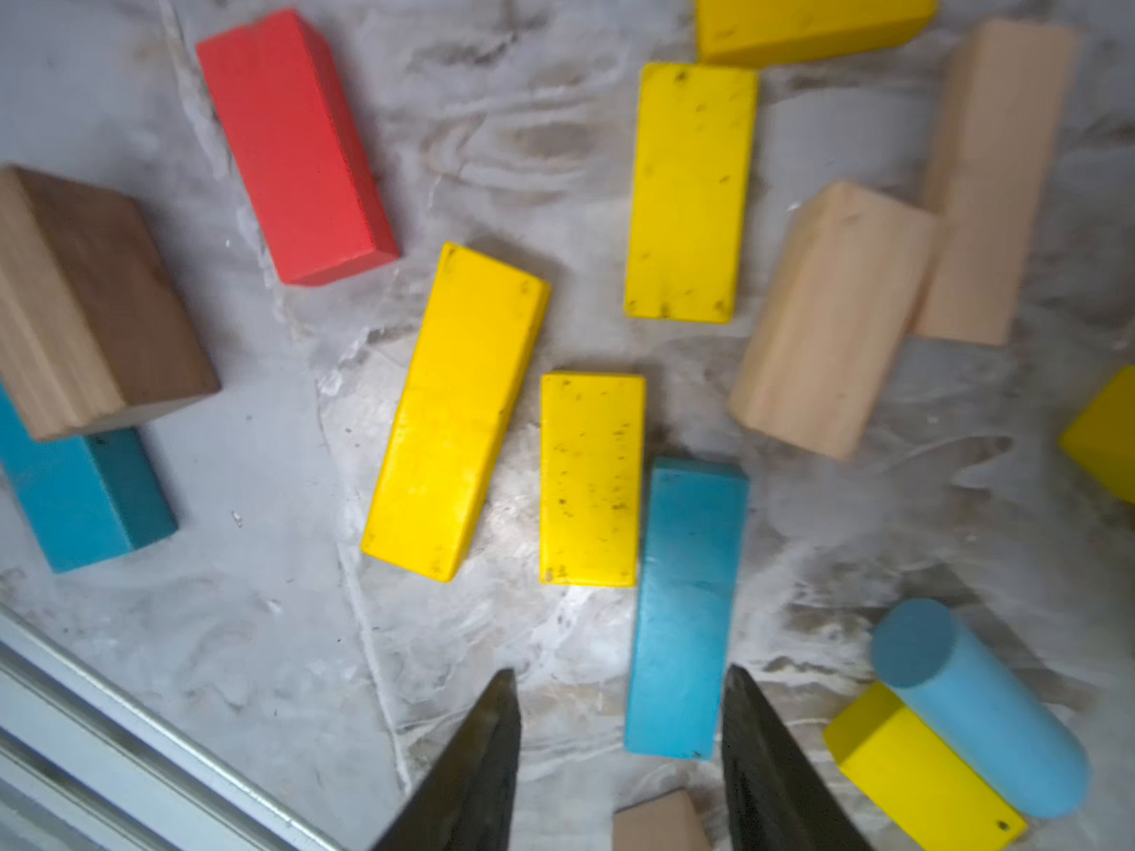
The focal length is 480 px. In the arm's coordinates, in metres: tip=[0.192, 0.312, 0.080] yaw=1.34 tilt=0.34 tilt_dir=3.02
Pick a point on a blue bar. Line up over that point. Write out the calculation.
Blue bar: pixel (687, 604)
Going straight down, the gripper lands at: (631, 580)
Gap right in the image ~ 0.017 m
Gap up in the image ~ -0.007 m
Image right, in the arm's axes = (cos(yaw), sin(yaw)) = (cos(1.34), sin(1.34)) = (0.229, 0.973)
Image up, in the arm's axes = (-sin(yaw), cos(yaw)) = (-0.973, 0.229)
Move = gap right * image right + gap up * image up = 0.017 * (0.229, 0.973) + (-0.007) * (-0.973, 0.229) = (0.011, 0.015) m
Goal = tip + move = (0.192, 0.312) + (0.011, 0.015) = (0.203, 0.327) m
Distance to move = sqrt(0.011**2 + 0.015**2) = 0.019 m
Lined up before the move (within 0.02 m)? 0.019 < 0.02, so yes
